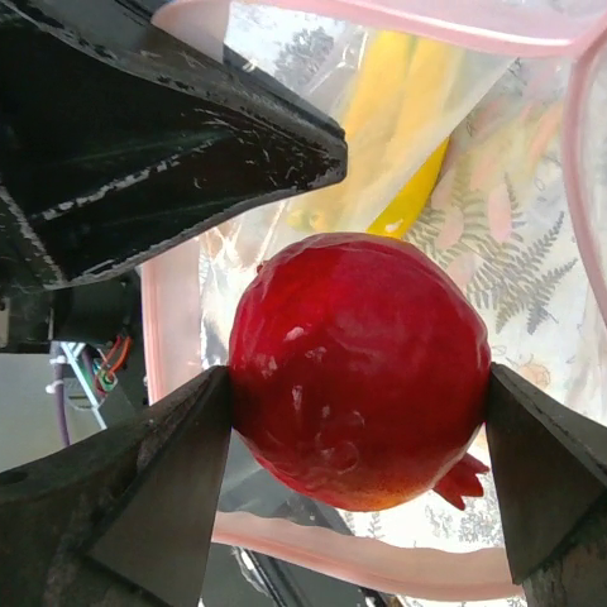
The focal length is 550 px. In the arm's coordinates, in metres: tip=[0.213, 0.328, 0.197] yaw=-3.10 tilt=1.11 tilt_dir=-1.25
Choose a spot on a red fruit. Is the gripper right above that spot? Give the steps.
Red fruit: at (361, 347)
Where the gripper would land: (357, 376)
Error right in the image ≈ 0.015 m
Error up in the image ≈ 0.005 m
Image right, in the arm's axes = (cos(yaw), sin(yaw)) = (cos(-3.10), sin(-3.10)) = (-0.999, -0.042)
Image up, in the arm's axes = (-sin(yaw), cos(yaw)) = (0.042, -0.999)
Move = error right × image right + error up × image up = 0.015 × (-0.999, -0.042) + 0.005 × (0.042, -0.999) = (-0.015, -0.006) m
Goal = tip + move = (0.213, 0.328) + (-0.015, -0.006) = (0.198, 0.322) m
Distance to move = √((-0.015)² + (-0.006)²) = 0.016 m
Lined up (within 0.02 m)? 0.016 < 0.02, so yes
